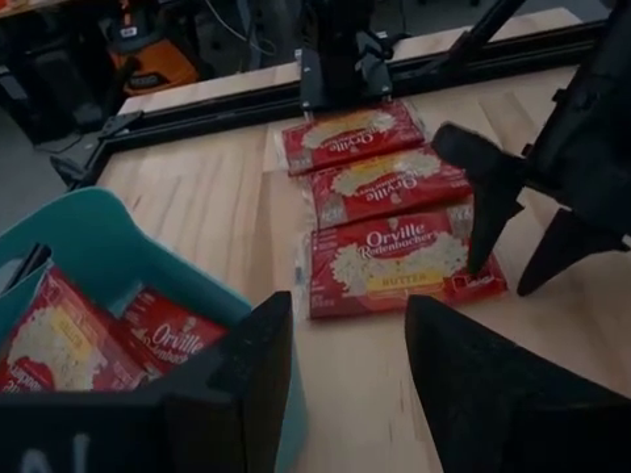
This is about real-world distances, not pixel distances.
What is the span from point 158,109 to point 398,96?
1.236 feet

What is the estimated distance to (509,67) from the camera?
560 millimetres

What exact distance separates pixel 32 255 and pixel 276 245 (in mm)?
214

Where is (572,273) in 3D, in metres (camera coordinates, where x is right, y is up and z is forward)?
(0.209, -0.030, 0.343)

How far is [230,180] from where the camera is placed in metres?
0.533

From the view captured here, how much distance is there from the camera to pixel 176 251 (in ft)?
1.516

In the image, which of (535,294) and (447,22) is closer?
(535,294)

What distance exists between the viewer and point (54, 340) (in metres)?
0.301

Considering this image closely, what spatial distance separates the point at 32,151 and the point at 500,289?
309.2 centimetres

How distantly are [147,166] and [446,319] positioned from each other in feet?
1.934

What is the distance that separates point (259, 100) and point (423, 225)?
1.182 feet

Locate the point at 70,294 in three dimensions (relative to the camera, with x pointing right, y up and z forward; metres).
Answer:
(-0.185, -0.044, 0.319)

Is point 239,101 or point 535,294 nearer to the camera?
point 535,294

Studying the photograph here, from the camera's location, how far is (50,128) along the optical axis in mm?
2741

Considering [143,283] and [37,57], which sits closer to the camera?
[143,283]

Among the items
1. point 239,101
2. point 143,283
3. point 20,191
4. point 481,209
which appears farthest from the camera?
point 20,191

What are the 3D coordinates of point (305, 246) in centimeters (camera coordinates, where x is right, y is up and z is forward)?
(-1.0, -1.0, 42.9)

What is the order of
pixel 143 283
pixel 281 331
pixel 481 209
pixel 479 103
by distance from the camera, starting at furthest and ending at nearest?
1. pixel 479 103
2. pixel 143 283
3. pixel 481 209
4. pixel 281 331

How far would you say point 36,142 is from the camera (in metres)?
2.796

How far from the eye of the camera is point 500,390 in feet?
0.205

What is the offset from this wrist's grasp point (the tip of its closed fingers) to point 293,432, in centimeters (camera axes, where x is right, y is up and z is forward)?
(-2.4, -10.5, 16.0)

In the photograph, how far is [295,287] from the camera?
39.5cm

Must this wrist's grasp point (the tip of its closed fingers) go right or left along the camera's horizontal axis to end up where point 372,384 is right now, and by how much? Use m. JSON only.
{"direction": "right", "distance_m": 0.032}

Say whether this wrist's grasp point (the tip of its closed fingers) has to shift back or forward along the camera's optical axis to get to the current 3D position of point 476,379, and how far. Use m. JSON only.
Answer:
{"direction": "back", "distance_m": 0.040}

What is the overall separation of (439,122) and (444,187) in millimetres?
148

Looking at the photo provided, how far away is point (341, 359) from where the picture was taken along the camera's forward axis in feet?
1.093

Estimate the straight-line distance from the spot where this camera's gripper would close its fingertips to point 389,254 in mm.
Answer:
277
